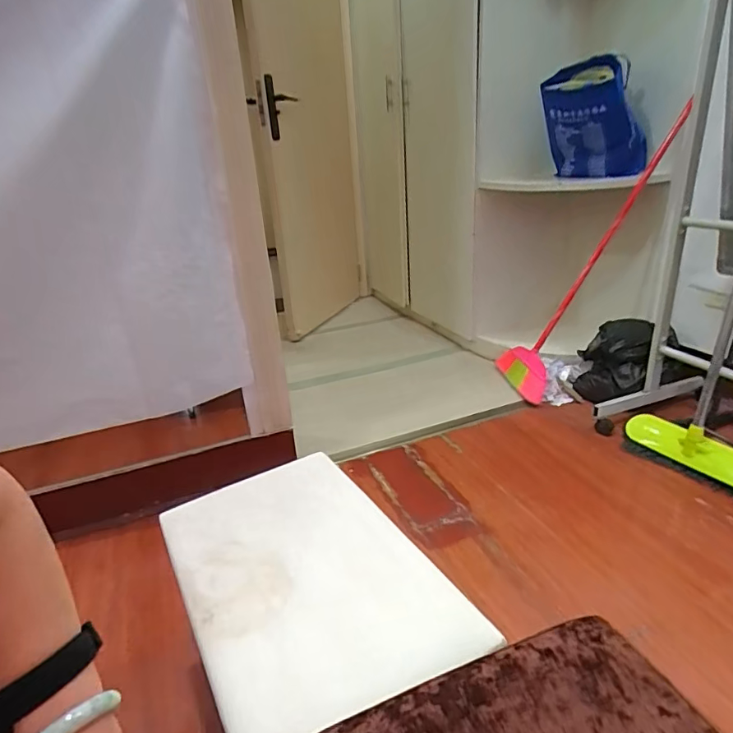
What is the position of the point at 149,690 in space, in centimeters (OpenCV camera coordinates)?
(-39.2, 58.5, 88.0)

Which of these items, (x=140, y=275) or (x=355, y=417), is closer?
(x=140, y=275)

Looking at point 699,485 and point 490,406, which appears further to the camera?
point 490,406

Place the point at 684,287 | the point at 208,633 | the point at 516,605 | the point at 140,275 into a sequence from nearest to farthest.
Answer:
1. the point at 208,633
2. the point at 516,605
3. the point at 140,275
4. the point at 684,287

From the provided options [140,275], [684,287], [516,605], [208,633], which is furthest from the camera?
[684,287]

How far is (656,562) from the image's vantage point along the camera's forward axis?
1071mm

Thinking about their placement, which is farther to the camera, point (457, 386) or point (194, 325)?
point (457, 386)

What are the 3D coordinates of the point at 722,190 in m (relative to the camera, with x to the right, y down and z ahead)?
(0.943, -0.467, 1.290)

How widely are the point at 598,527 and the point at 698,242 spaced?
100.5 centimetres

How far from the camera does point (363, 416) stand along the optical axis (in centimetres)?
165.9

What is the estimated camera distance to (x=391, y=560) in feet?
2.22

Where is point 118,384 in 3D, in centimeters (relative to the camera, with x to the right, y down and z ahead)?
(-58.0, 4.1, 114.0)

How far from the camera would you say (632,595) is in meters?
0.98

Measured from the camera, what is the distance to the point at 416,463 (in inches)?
55.90

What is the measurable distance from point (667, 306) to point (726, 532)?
27.38 inches

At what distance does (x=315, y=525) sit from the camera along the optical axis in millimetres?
757

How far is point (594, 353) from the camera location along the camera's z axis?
1.69 m

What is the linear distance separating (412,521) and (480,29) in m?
1.53

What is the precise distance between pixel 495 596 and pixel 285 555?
0.50 meters

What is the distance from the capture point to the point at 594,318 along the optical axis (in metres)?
1.94

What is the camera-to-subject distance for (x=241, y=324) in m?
1.17

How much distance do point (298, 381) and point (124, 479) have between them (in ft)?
2.81

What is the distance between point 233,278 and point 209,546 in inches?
24.80
